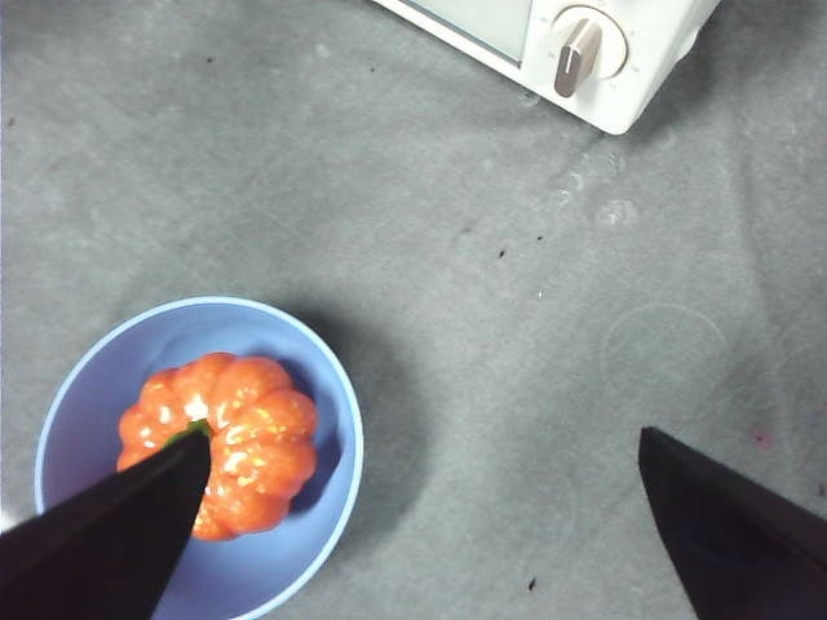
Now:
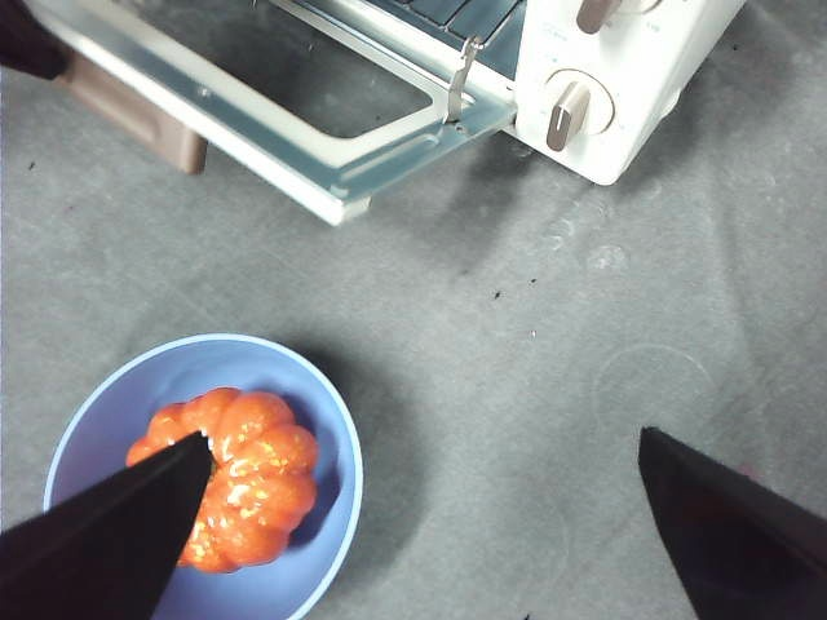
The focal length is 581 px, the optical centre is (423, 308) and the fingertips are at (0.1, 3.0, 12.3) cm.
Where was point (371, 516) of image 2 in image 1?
[373, 482]
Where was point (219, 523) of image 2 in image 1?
[215, 492]
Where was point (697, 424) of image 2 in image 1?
[708, 385]
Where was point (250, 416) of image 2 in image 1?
[245, 382]
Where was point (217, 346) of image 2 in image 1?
[209, 310]
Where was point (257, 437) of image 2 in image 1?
[254, 403]
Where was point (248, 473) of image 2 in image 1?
[245, 440]
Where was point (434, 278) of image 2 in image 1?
[436, 236]
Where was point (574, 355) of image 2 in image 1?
[582, 316]
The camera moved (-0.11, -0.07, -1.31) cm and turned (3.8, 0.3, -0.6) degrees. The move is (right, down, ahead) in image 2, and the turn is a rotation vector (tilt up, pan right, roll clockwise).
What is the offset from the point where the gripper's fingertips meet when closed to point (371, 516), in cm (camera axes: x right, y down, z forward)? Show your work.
Same point in image 1: (373, 482)
Lens distortion: small
With the camera's turn undone = (373, 482) rotated by (-3.8, -0.3, 0.6) degrees = (367, 524)
Disparity in y = 524 − 516 = 8 px, too small to triangulate
Depth by eye ≈ 29.2 cm
Right of the camera = (x − centre x) × depth ÷ focal length = (371 − 423) × 29.2 ÷ 581 = -2.6 cm
Down from the camera = (y − centre y) × depth ÷ focal length = (516 − 308) × 29.2 ÷ 581 = 10.5 cm
From the fingertips = (right, down, depth) − fingertips = (-2.6, 10.5, 29.2) − (0.1, 3.0, 12.3) = (-2.7, 7.5, 16.9) cm
If I closed now, would that point be between the fingertips? no
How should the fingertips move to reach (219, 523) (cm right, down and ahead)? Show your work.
Same point in image 1: (215, 492)
Lens distortion: small
With the camera's turn undone = (215, 492) rotated by (-3.8, -0.3, 0.6) degrees = (204, 533)
Disparity in x = 204 − 219 = -15 px
Pixels from centre = 204 − 423 = -219 px
Depth = (focal length × move right − pixels from centre × move ahead) ÷ disparity = (581 × (-0.11) − (-219) × (-1.31)) ÷ (-15) = (-63.91 − 286.89) ÷ (-15) = -350.8 ÷ (-15) = 23.4 cm
Right of the camera = (x − centre x) × depth ÷ focal length = (219 − 423) × 23.4 ÷ 581 = -8.2 cm
Down from the camera = (y − centre y) × depth ÷ focal length = (523 − 308) × 23.4 ÷ 581 = 8.7 cm
From the fingertips = (right, down, depth) − fingertips = (-8.2, 8.7, 23.4) − (0.1, 3.0, 12.3) = (-8.3, 5.7, 11.1) cm
If I closed now, would that point be between the fingertips? no
